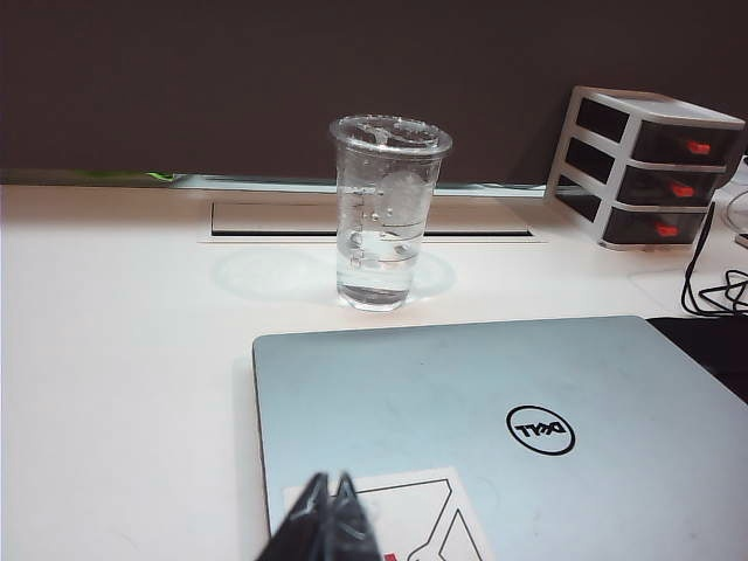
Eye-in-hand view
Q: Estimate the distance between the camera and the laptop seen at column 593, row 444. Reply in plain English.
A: The camera sees the laptop seen at column 593, row 444 at a depth of 0.316m.
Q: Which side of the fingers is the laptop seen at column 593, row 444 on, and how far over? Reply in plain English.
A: The sideways correction needed to align the end effector with the laptop seen at column 593, row 444 is 0.132m right.
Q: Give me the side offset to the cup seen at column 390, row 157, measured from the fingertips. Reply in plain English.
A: The horizontal offset in the image from the tool tip to the cup seen at column 390, row 157 is 0.011m right.
